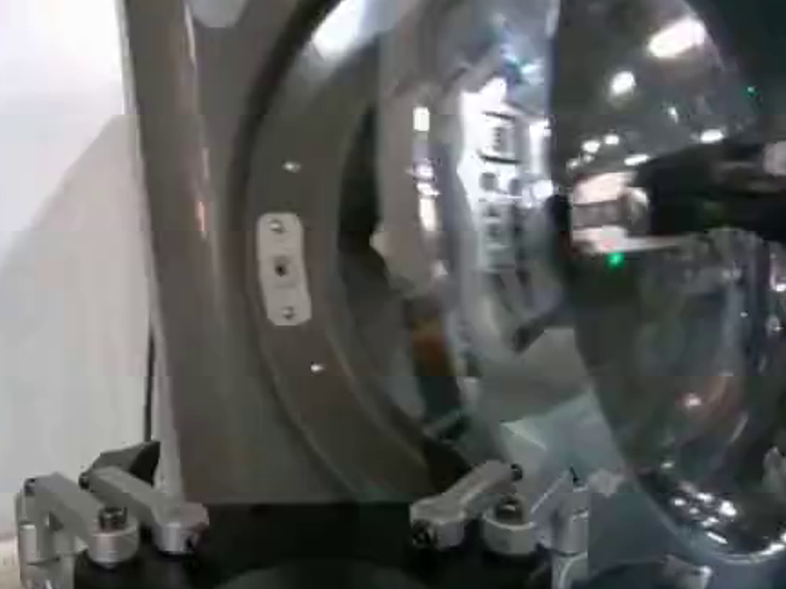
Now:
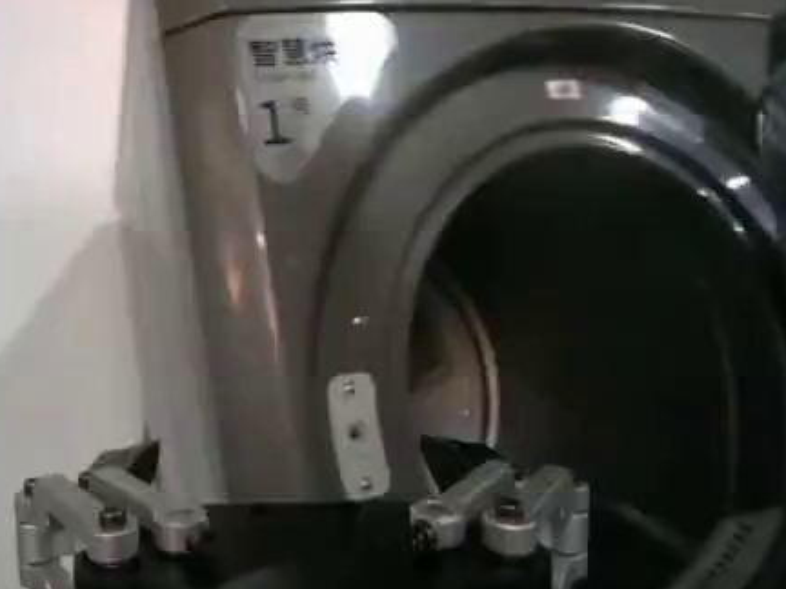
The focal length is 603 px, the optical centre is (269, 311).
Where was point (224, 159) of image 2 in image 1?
[164, 7]
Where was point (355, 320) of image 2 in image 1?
[286, 168]
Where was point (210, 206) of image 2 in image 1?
[151, 54]
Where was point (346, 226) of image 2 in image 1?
[279, 74]
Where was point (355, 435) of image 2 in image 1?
[282, 271]
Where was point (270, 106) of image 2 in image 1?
out of view
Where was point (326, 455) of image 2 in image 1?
[251, 285]
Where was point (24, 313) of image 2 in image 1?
[40, 202]
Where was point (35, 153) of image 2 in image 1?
[48, 45]
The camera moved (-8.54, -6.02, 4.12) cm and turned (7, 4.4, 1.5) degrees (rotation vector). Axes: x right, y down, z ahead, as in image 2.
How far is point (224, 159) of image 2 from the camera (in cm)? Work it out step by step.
Match in image 1: (164, 7)
Lens distortion: small
Without the rotation = (164, 7) rotated by (-7, -4.4, -1.5) degrees = (115, 94)
Disparity in x = 115 - 224 = -109 px
Pixels from centre = 115 - 269 = -154 px
Depth = (focal length * move right - pixels from centre * move ahead) / disparity = (603 * (-8.54) - (-154) * 4.12) / (-109) = (-5149.62 - (-634.48)) / (-109) = -4515.14 / (-109) = 41.4 cm
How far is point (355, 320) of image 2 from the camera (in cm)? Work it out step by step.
Match in image 1: (286, 168)
Lens distortion: small
Without the rotation = (286, 168) rotated by (-7, -4.4, -1.5) degrees = (237, 244)
Disparity in x = 237 - 355 = -118 px
Pixels from centre = 237 - 269 = -32 px
Depth = (focal length * move right - pixels from centre * move ahead) / disparity = (603 * (-8.54) - (-32) * 4.12) / (-118) = (-5149.62 - (-131.84)) / (-118) = -5017.78 / (-118) = 42.5 cm
